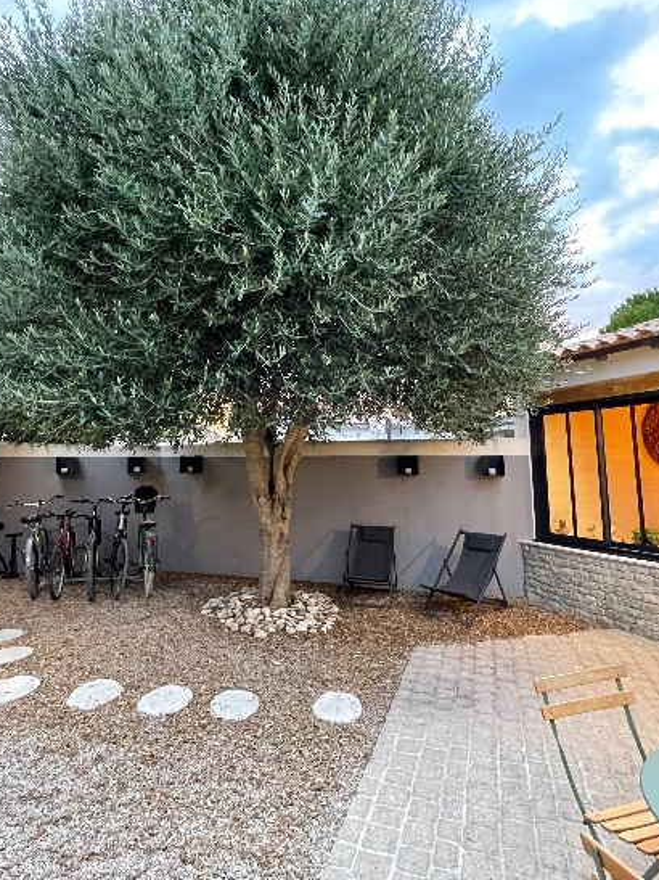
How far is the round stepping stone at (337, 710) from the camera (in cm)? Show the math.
Edge pixels: (312, 706), (362, 709)
Physical span ≈ 37.6 cm
Span in the image = √((362 - 312)² + (709 - 706)²) = 50 px
Focal length ≈ 530 px
Depth = focal length · physical span / span in the image = 530 · 37.6 / 50 = 398.6 cm
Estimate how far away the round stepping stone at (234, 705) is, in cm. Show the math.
Edge pixels: (209, 704), (259, 704)
Physical span ≈ 37.2 cm
Span in the image = 259 - 209 = 50 px
Depth = focal length · physical span / span in the image = 530 · 37.2 / 50 = 394.3 cm
